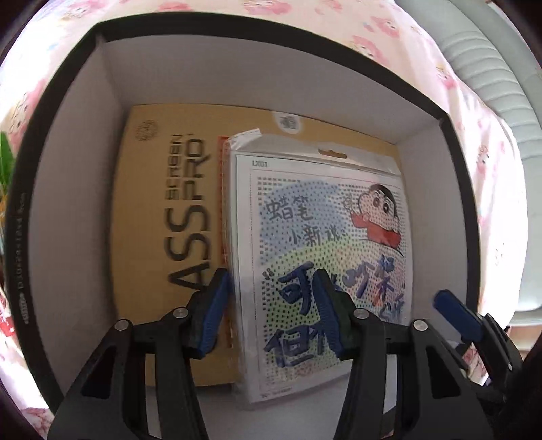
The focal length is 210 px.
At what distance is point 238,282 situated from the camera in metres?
0.120

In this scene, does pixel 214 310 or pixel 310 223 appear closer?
pixel 214 310

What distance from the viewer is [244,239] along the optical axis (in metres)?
0.124

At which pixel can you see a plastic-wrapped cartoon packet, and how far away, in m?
(321,237), 0.142 m

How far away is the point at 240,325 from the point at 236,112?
155 millimetres

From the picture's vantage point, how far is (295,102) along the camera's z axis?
149 mm

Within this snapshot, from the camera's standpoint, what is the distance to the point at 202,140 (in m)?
0.138

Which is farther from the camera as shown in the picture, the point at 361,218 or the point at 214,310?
the point at 361,218

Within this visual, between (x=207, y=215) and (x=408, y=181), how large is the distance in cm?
21.3

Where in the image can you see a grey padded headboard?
[492, 85]

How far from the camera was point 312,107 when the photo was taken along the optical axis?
15.6 centimetres

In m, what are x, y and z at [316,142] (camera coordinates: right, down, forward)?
(0.040, -0.066, 0.162)

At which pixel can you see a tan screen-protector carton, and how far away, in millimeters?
(162, 210), 125 millimeters

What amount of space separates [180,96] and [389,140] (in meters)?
0.218

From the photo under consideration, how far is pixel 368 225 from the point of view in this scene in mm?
162

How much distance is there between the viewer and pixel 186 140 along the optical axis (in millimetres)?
135

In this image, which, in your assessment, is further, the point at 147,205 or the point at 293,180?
the point at 293,180

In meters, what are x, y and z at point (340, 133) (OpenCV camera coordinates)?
(0.068, -0.083, 0.176)

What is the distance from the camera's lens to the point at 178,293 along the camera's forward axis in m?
0.120

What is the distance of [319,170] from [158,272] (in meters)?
0.136
